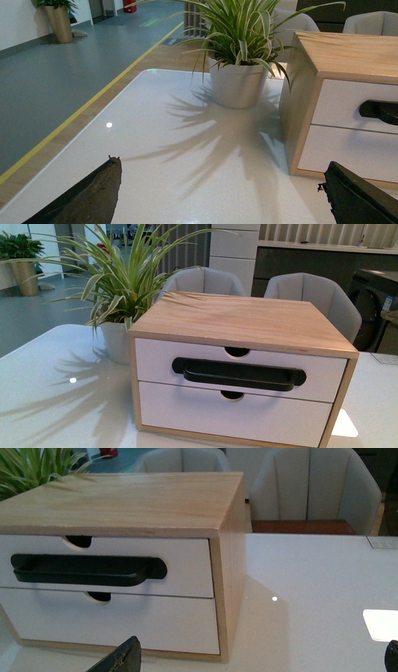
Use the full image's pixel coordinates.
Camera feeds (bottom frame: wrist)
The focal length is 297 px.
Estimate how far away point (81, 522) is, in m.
0.349
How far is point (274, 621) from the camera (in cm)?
52.9
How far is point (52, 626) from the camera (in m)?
0.438
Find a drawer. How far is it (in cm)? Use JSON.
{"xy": [186, 561], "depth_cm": 34.4}
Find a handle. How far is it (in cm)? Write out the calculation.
Position in the image: (85, 569)
Endpoints: (13, 568), (165, 572)
Size in the image = sqrt((165 - 13)^2 + (572 - 568)^2) = 152 px
Actual size ≈ 18.8 cm
Depth = focal length * actual size / size in the image = 297 * 18.8 / 152 = 36.7 cm
